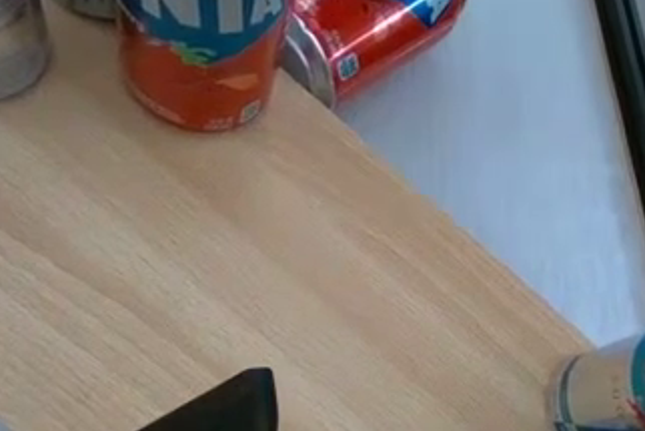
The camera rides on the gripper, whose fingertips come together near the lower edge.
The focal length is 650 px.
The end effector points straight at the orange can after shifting 8 cm to the left and 7 cm up.
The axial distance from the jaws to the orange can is 15 cm.
